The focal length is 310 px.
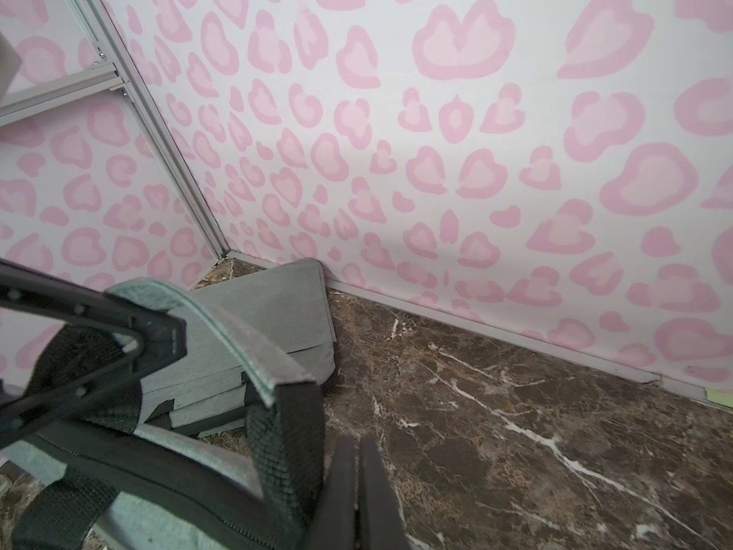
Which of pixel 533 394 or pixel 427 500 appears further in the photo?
pixel 533 394

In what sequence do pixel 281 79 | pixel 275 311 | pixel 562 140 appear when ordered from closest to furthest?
1. pixel 562 140
2. pixel 281 79
3. pixel 275 311

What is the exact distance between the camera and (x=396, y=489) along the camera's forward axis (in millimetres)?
376

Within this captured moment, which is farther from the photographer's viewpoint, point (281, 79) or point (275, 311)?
point (275, 311)

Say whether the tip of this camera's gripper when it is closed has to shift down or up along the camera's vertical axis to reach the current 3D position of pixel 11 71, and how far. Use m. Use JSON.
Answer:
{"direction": "up", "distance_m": 0.118}

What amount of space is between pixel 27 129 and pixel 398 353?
688 millimetres

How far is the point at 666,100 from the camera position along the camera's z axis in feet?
0.93

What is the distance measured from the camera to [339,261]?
628 millimetres

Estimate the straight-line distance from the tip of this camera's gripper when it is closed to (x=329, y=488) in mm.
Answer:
25

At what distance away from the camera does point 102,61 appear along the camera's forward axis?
1.714ft

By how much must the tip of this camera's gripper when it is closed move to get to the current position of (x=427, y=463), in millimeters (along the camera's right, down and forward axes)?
(80, 170, 296)

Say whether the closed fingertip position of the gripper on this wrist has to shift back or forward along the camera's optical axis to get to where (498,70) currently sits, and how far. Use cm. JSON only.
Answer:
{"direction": "forward", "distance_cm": 23.0}

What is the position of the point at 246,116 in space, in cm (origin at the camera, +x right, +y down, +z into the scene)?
(-20.5, -25.1, 51.2)

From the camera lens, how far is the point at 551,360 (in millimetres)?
463

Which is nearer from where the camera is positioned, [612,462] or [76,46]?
[612,462]

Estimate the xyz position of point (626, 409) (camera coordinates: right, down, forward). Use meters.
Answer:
(0.329, 0.159, 0.406)

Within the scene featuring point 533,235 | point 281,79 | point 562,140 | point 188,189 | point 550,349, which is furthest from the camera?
point 188,189

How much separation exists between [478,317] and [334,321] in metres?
0.26

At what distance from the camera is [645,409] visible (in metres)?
0.40

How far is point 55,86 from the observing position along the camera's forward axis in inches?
18.25

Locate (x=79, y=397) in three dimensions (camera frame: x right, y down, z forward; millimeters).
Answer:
(-95, 38, 97)

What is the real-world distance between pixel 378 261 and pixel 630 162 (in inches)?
14.18

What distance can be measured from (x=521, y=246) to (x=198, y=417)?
0.51 metres

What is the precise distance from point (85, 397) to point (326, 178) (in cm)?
45.9

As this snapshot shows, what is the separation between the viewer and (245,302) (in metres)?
0.58

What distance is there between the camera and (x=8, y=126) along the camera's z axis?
1.479 ft

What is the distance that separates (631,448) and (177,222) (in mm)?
887
